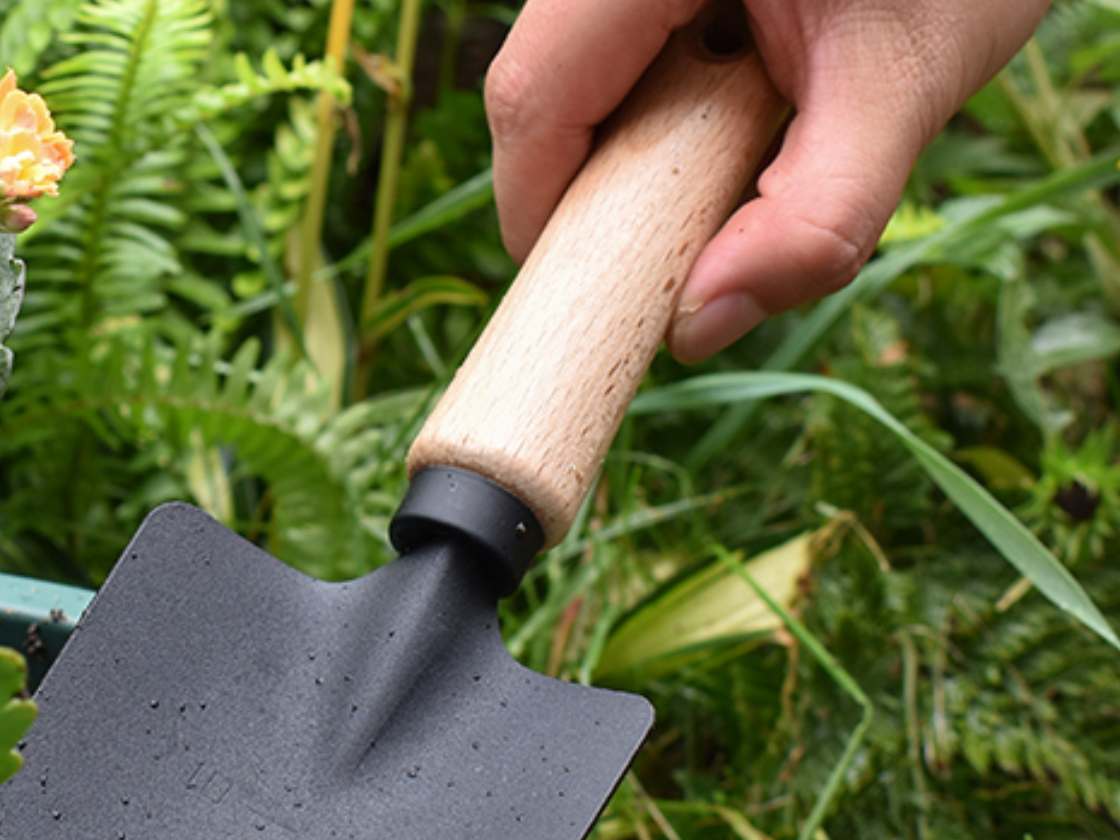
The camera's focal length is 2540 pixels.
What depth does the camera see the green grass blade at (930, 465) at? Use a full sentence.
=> Seen from the camera, the green grass blade at (930, 465) lies at a depth of 20.9 inches.
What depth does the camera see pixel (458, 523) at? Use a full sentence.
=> Seen from the camera, pixel (458, 523) lies at a depth of 17.2 inches.
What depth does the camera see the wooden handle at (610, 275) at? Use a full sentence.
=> Seen from the camera, the wooden handle at (610, 275) lies at a depth of 17.7 inches.
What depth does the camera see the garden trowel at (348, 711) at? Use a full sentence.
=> Seen from the camera, the garden trowel at (348, 711) lies at a depth of 17.1 inches.
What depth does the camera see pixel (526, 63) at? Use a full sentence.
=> Seen from the camera, pixel (526, 63) lies at a depth of 18.3 inches.
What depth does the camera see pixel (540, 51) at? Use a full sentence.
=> Seen from the camera, pixel (540, 51) lies at a depth of 18.2 inches.
